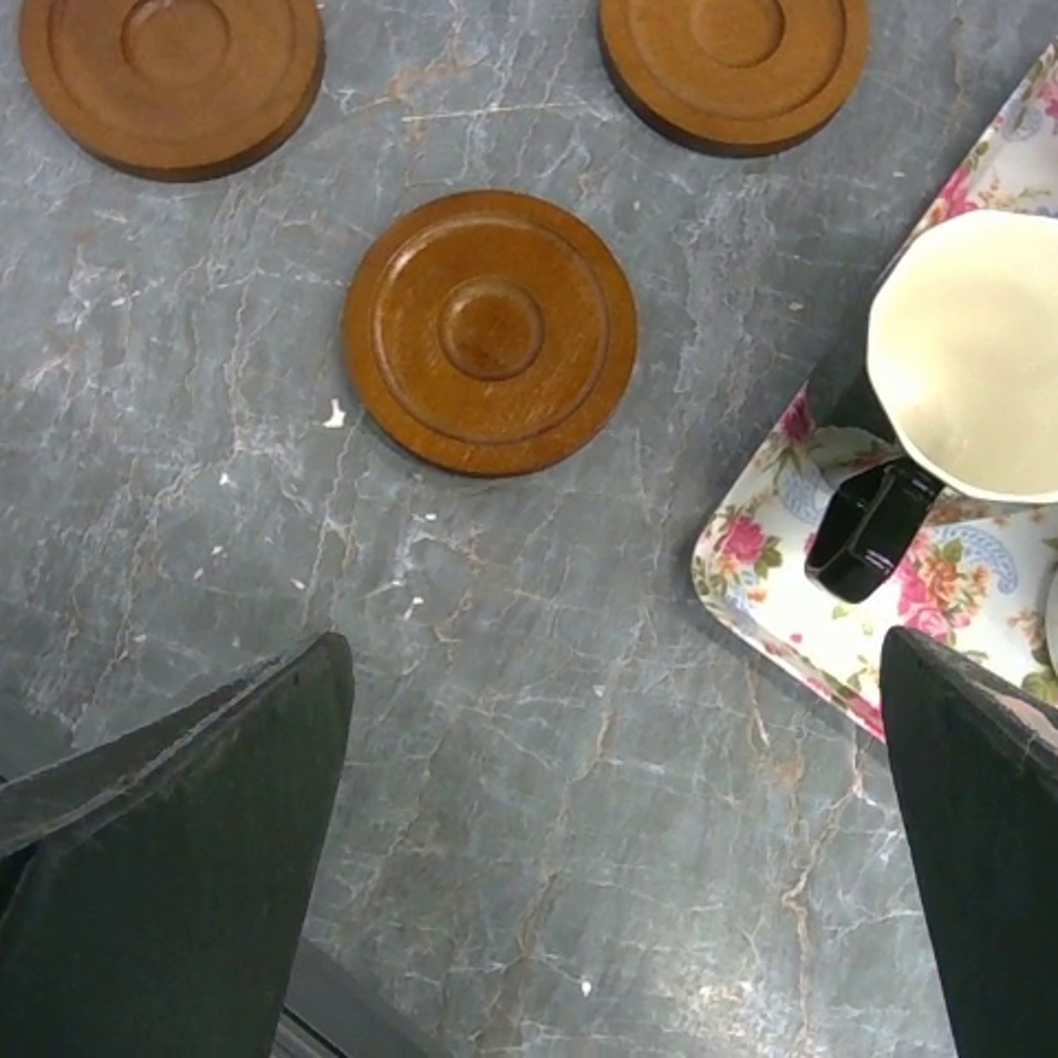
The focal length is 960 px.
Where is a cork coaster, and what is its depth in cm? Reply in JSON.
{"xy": [735, 71], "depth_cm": 37.9}
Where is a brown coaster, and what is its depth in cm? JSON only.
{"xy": [488, 318], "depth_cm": 36.0}
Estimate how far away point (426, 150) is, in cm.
37.2
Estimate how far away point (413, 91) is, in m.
0.375
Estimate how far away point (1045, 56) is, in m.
0.387
